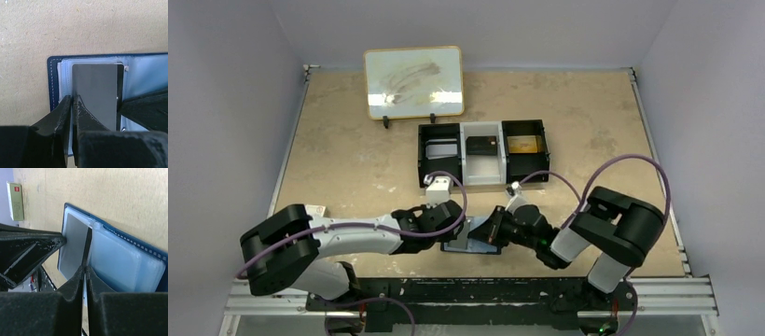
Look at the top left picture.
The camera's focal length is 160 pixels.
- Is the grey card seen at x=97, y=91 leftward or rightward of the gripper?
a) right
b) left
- a
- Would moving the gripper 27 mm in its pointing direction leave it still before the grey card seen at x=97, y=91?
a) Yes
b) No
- b
